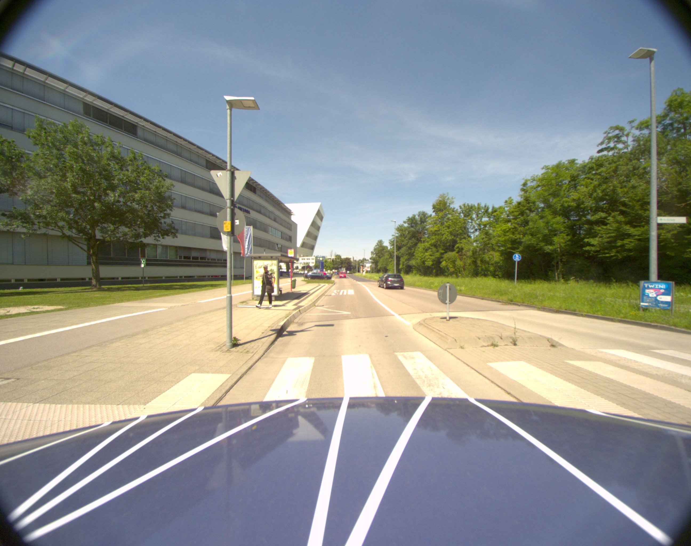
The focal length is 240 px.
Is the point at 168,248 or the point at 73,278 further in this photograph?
the point at 168,248

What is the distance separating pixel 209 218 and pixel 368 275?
1387 inches

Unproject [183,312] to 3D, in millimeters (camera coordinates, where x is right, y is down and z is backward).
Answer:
(-6273, 1419, -9303)

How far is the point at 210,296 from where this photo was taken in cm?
1465

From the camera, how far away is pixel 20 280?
20131 millimetres

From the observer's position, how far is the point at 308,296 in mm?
15960

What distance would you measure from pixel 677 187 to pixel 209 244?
42.8 meters

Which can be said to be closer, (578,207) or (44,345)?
(44,345)

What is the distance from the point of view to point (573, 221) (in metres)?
21.6

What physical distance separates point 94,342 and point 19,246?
85.7ft

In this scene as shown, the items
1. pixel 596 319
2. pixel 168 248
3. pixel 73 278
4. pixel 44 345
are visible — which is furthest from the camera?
pixel 168 248

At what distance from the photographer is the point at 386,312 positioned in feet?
33.3

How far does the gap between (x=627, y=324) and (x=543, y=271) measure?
19.3 m

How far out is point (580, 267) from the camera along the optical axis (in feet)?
65.5

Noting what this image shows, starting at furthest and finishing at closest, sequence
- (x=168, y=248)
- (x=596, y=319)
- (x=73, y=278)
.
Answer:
(x=168, y=248) > (x=73, y=278) > (x=596, y=319)

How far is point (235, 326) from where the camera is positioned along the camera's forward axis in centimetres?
704

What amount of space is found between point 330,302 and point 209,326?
25.3 ft

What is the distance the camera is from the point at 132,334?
6.11 metres

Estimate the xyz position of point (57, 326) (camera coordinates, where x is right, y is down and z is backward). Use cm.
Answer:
(-802, 141, -673)

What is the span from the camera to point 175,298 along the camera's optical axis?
527 inches

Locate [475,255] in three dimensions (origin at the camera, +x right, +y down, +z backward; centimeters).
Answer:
(1849, -299, -3481)

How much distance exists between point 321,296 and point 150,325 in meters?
10.2
